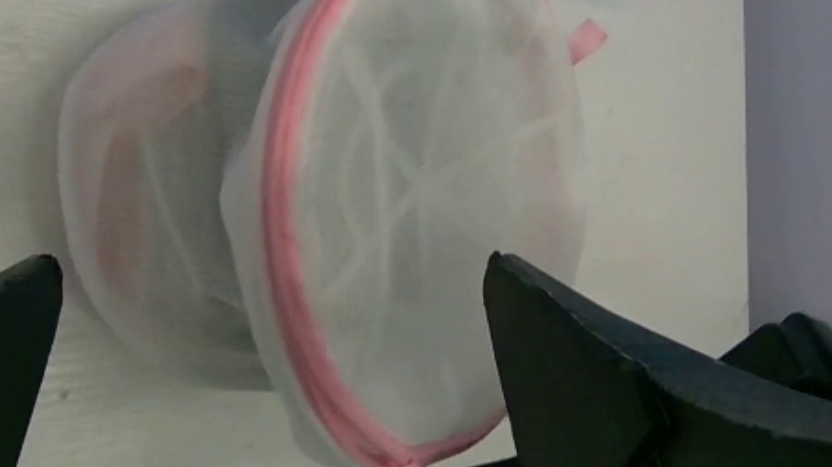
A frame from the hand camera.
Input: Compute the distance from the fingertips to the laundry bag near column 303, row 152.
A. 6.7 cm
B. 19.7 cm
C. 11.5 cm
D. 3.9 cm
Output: D. 3.9 cm
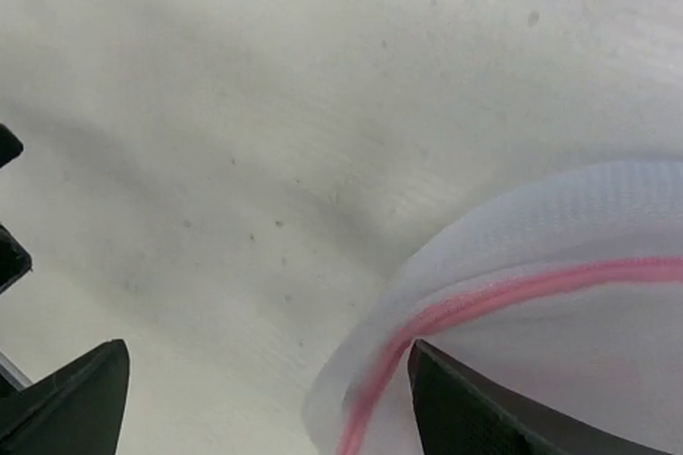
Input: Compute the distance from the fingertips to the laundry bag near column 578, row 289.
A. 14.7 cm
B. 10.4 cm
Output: B. 10.4 cm
